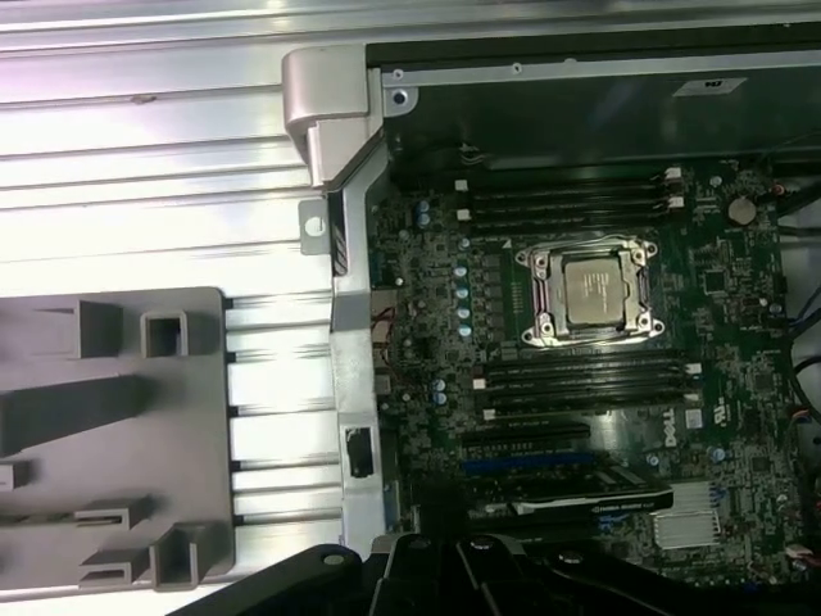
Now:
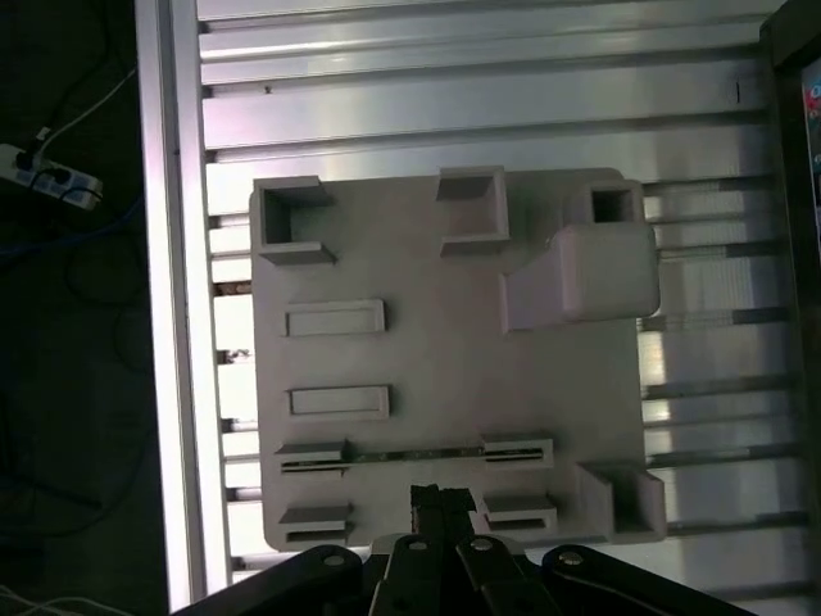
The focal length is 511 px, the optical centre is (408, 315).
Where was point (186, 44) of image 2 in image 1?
out of view
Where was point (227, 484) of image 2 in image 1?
out of view
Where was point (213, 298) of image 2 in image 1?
out of view
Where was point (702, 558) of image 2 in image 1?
hidden
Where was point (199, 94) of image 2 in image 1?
out of view
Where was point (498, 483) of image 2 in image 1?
[110, 538]
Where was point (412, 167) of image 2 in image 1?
[54, 285]
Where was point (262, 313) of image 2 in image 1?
out of view
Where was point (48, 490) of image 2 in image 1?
out of view
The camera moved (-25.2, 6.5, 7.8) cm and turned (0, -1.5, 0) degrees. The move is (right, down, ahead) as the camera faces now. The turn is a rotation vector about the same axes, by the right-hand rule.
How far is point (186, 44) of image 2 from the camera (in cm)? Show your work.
Same point in image 1: out of view, so can't triangulate
Depth: about 30.3 cm
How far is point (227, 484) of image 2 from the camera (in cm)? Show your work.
Same point in image 1: out of view, so can't triangulate
Depth: about 29.4 cm
